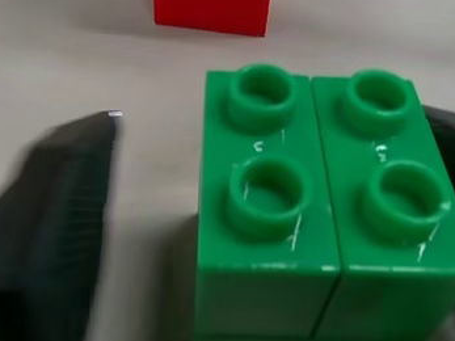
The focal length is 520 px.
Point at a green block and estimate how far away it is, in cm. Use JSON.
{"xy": [269, 261], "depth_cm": 6.0}
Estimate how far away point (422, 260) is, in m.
0.061
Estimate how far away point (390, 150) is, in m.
0.074
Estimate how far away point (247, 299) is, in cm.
6.3
